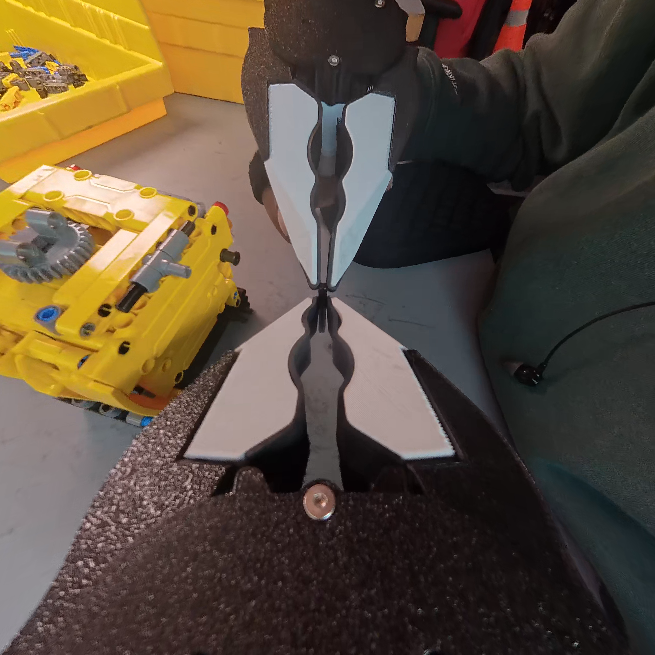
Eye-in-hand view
**Question:** What distance is the spot at <142, 290> from the camera at in inches? Just the number.
**Answer:** 4

**Question:** Between the spot at <273, 268> and the spot at <557, 81>, how far is it in inches? Just the number.
**Answer:** 12

**Question:** Which has the lower depth value, the spot at <602, 513> or the spot at <442, 35>?
**Answer:** spot at <602, 513>

**Question:** What is the distance between the spot at <442, 35> and the spot at <148, 308>, measured point to point in inches? Just the number.
**Answer:** 45

**Question:** Which one is more in the foreground, the spot at <148, 308> or the spot at <557, 81>?
**Answer:** spot at <148, 308>

**Question:** Range to the spot at <273, 268> in inches? Just the number.
**Answer:** 9

**Question:** Distance of the spot at <49, 378> from the lens in inches? Just the number.
**Answer:** 4

